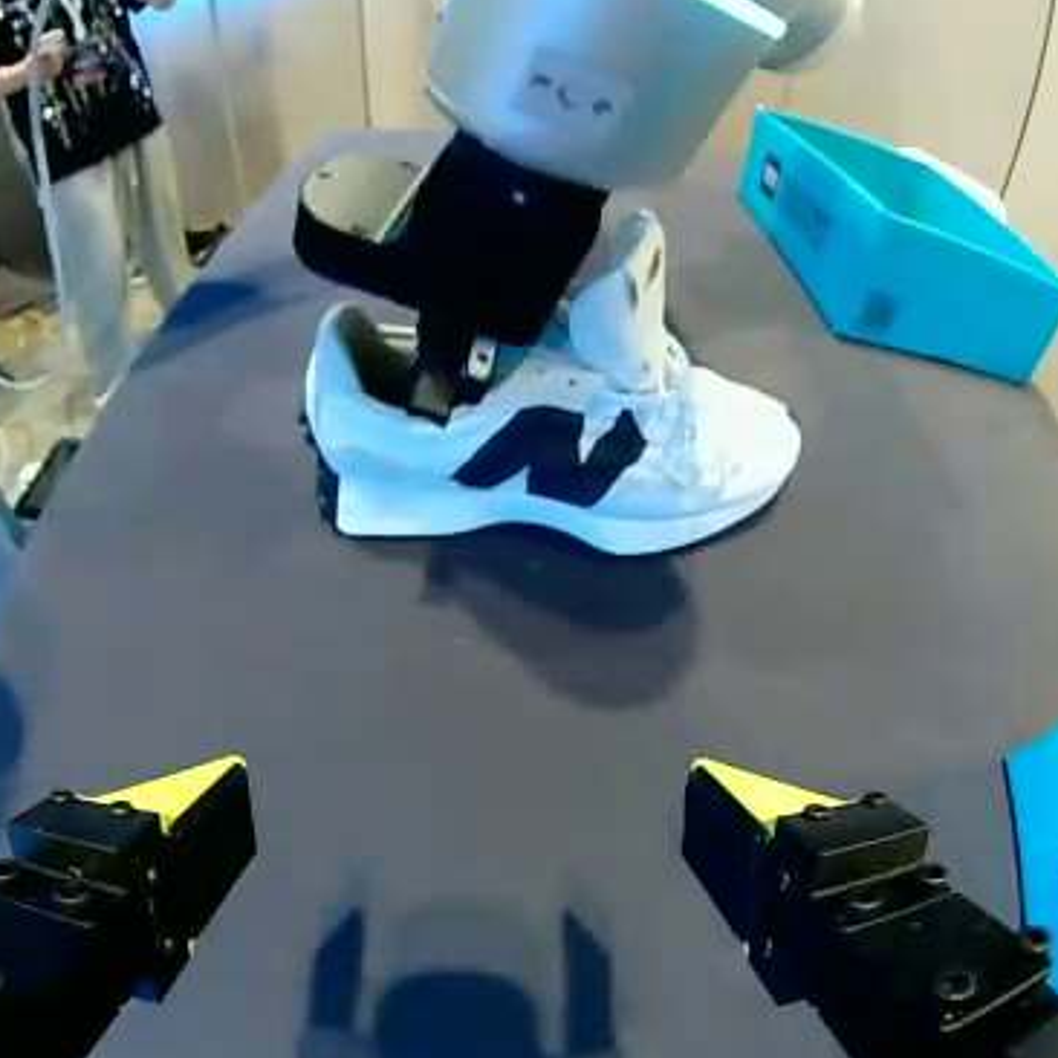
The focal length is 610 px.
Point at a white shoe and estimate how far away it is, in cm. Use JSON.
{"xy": [660, 446], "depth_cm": 30.8}
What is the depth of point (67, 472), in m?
0.387
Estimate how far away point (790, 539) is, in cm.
34.4
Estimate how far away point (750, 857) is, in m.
0.081
